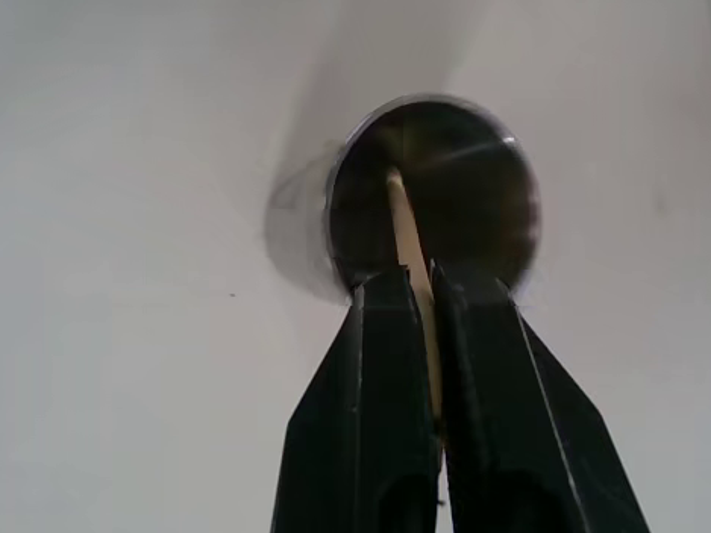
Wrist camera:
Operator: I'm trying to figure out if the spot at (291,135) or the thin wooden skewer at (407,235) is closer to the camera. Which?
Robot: The thin wooden skewer at (407,235).
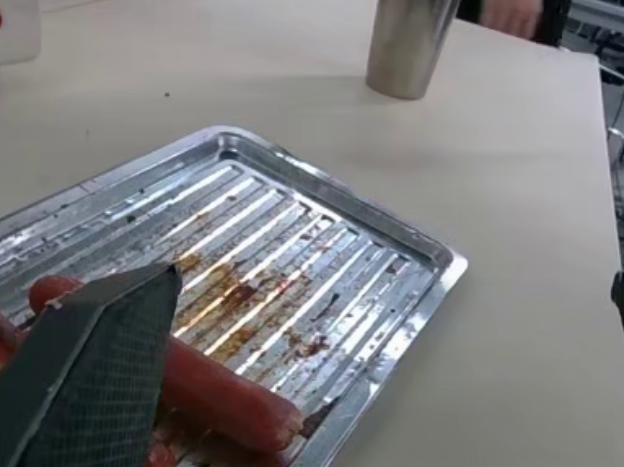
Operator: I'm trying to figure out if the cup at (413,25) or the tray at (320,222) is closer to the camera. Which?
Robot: The tray.
